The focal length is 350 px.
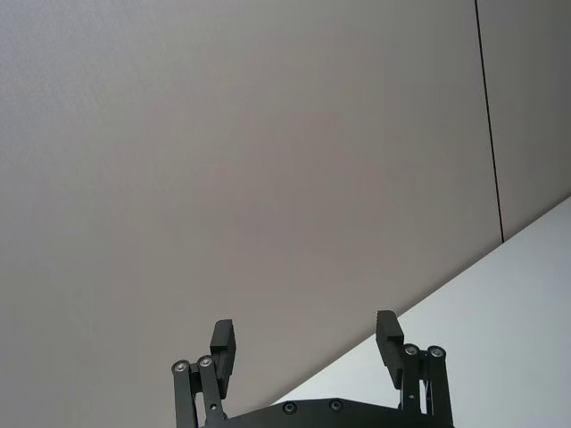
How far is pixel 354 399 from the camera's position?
335mm

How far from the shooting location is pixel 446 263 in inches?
19.79

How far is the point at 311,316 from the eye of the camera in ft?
1.317

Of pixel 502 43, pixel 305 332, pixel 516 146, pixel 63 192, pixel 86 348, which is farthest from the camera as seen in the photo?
pixel 516 146

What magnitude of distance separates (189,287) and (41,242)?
12.1cm

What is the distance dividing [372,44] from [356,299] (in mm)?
287

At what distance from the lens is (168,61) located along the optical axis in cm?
26.7

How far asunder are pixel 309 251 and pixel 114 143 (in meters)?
0.213

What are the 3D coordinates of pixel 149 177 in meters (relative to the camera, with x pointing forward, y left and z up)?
(0.280, 0.108, 0.030)

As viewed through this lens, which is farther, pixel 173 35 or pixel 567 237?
pixel 567 237

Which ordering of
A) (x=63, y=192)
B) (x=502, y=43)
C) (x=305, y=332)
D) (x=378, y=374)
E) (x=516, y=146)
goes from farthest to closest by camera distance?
(x=516, y=146), (x=502, y=43), (x=305, y=332), (x=378, y=374), (x=63, y=192)

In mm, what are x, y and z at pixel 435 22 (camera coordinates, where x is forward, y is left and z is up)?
(385, -168, 214)

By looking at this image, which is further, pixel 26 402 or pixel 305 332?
pixel 305 332

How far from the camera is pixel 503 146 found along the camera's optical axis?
1.655 ft

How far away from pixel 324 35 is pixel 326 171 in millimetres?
128

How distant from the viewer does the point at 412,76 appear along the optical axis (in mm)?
388

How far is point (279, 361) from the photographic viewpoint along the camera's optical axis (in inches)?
15.49

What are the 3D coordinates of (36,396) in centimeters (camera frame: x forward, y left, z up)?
(27.9, 19.9, -14.5)

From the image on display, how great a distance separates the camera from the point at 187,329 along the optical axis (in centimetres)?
33.0

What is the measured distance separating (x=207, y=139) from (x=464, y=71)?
334 millimetres

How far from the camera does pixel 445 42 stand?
40.0 centimetres

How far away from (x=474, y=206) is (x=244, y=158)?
369 millimetres

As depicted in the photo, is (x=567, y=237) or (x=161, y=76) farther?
(x=567, y=237)
